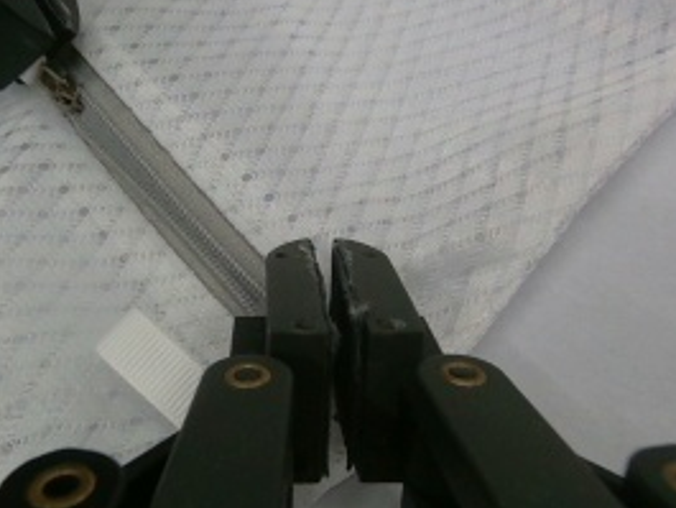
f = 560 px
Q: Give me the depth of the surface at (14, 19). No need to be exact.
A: around 13 cm
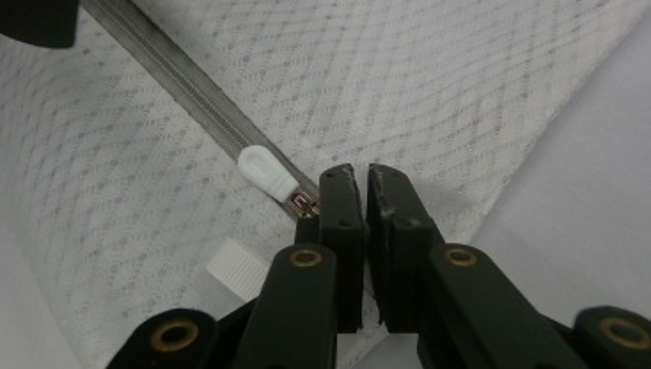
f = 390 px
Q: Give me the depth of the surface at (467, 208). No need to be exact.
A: around 10 cm
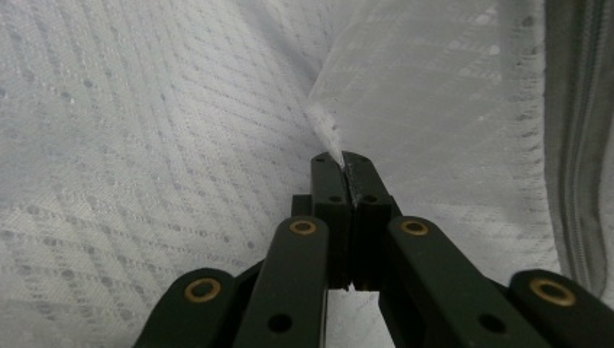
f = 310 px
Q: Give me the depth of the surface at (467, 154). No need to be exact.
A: around 14 cm
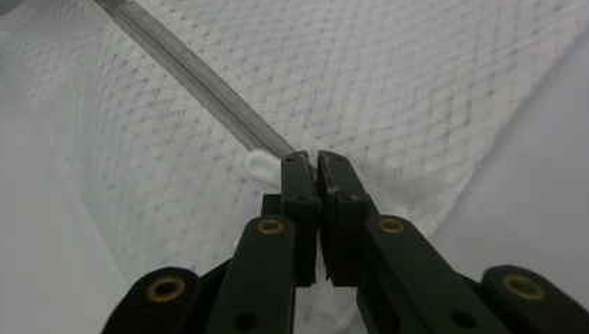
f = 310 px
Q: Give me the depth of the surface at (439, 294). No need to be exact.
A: around 5 cm
